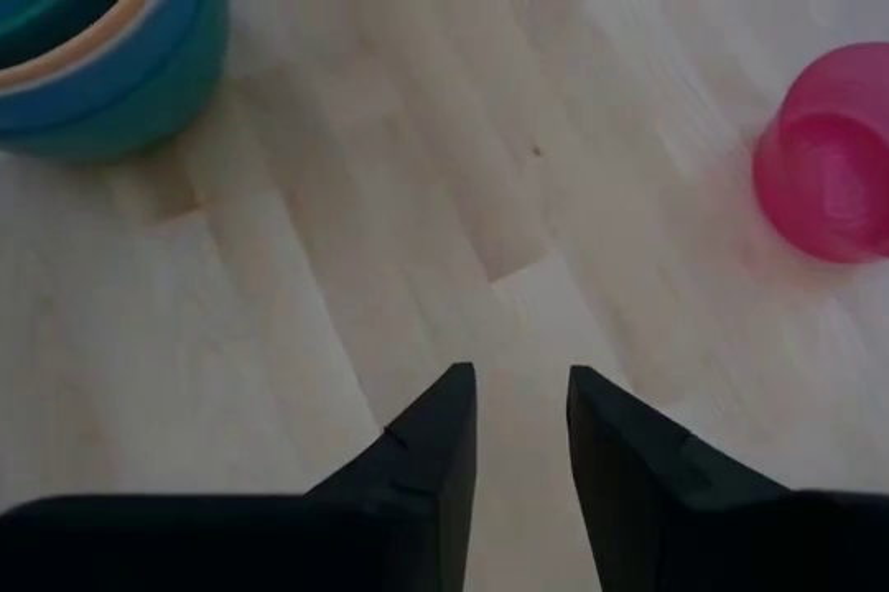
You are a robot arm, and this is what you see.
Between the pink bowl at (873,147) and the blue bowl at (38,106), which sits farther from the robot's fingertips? The pink bowl.
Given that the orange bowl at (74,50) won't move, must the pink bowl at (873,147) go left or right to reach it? Left.
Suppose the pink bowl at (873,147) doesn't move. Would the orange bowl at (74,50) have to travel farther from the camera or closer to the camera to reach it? Farther.
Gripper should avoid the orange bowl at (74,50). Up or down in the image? Down.
